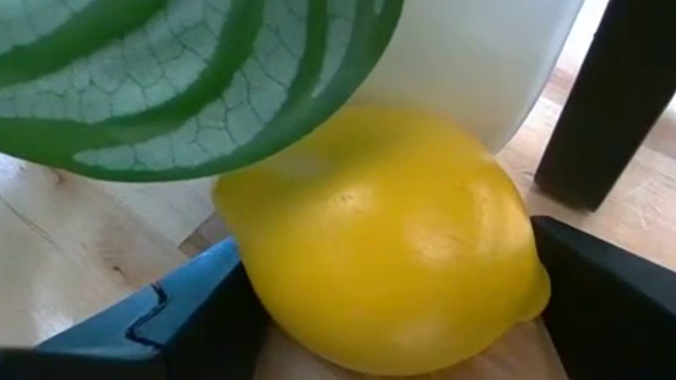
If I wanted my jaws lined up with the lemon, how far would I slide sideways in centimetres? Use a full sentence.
The TCP must translate sideways to align with the lemon, by 0.7 centimeters to the left.
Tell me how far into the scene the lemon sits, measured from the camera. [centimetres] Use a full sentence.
Along the camera's viewing axis, the lemon is 7.5 centimeters out.
